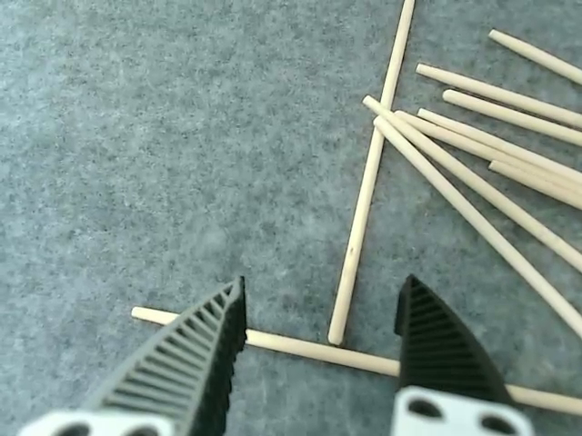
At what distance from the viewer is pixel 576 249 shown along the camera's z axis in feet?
0.569

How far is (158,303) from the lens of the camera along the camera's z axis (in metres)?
0.178

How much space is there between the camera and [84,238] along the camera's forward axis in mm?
190

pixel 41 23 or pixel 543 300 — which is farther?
pixel 41 23

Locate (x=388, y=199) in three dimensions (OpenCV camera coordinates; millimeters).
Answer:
(45, -9, 186)

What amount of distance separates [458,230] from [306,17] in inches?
5.36

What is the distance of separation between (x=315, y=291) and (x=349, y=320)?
19 millimetres

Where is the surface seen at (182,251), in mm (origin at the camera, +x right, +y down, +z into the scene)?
(-49, 14, 185)

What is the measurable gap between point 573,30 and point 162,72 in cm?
21.2

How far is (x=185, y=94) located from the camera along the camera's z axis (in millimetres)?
210

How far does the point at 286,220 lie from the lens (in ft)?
0.609

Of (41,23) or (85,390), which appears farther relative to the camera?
(41,23)

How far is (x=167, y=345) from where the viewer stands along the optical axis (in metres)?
0.096

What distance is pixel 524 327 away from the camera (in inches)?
6.53

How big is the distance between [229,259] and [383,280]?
0.221 feet

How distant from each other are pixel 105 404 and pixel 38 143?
17.2 centimetres

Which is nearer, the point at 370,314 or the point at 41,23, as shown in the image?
the point at 370,314

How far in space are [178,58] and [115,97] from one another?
0.127ft

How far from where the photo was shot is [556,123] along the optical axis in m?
0.192

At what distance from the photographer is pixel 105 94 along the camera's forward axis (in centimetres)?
21.4

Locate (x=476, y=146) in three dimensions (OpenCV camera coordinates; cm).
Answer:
(8.4, -3.3, 18.6)
